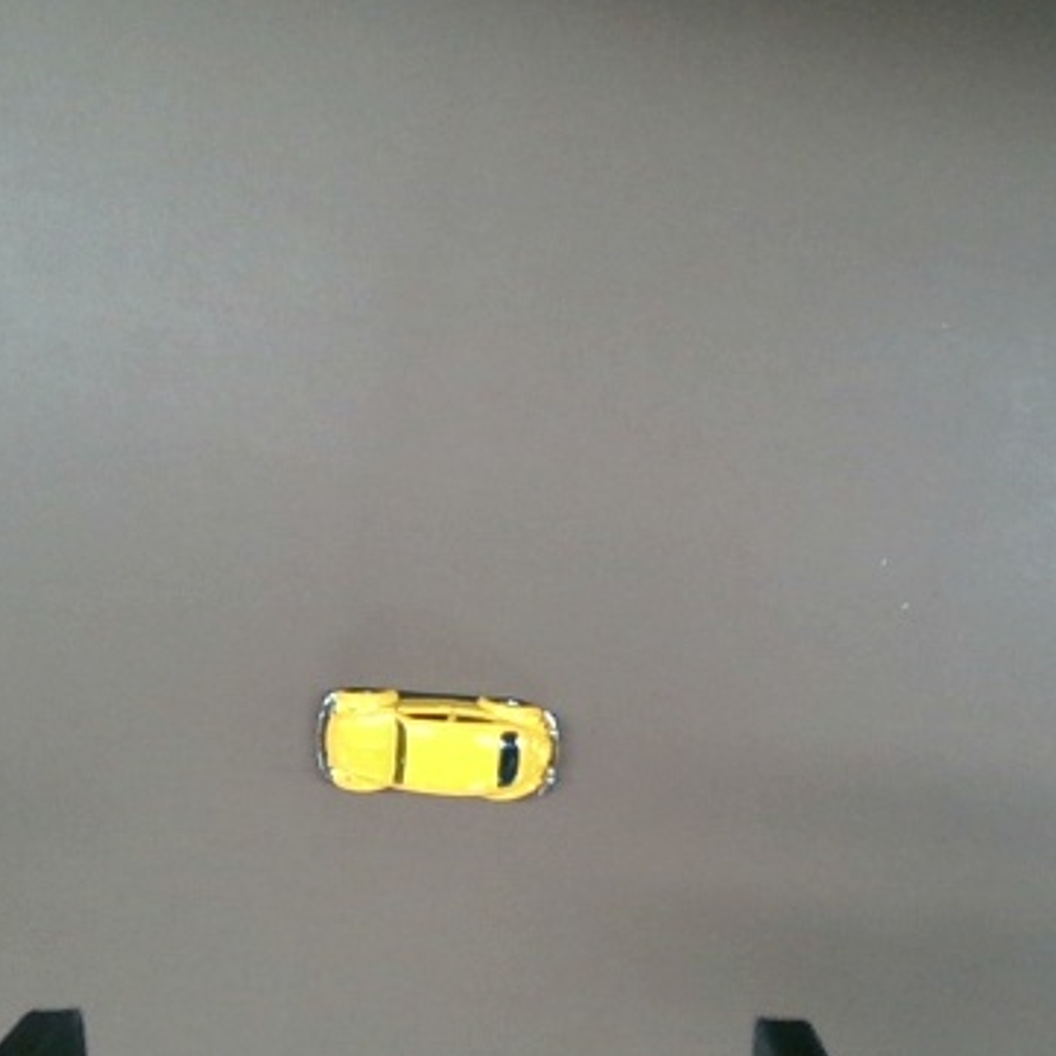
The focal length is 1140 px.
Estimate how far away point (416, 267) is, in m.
0.514
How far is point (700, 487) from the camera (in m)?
0.525
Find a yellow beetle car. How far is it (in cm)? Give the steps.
Pixel: (440, 747)
Endpoints: (319, 738), (556, 753)
Size in pixels = √((556 − 319)² + (753 − 738)²) = 237 px
True size ≈ 10.8 cm
Distance from the camera = focal length × true size / size in pixels = 1140 × 10.8 / 237 = 51.9 cm
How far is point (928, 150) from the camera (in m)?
0.505
